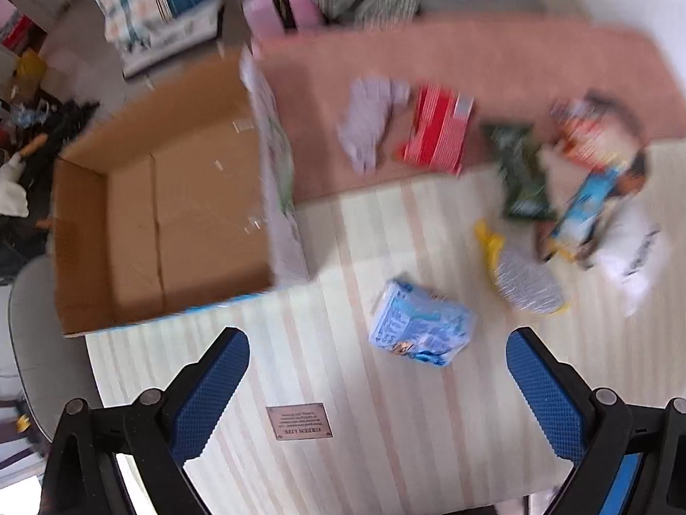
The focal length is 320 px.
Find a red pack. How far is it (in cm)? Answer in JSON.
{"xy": [444, 111], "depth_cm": 30.1}
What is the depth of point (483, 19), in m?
0.324
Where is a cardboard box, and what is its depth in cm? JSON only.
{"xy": [175, 209], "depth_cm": 30.1}
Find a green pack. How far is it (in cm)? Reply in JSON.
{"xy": [515, 148], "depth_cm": 28.9}
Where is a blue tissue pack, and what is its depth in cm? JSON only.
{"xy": [418, 324], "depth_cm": 25.3}
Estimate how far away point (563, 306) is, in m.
0.273
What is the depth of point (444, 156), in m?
0.292
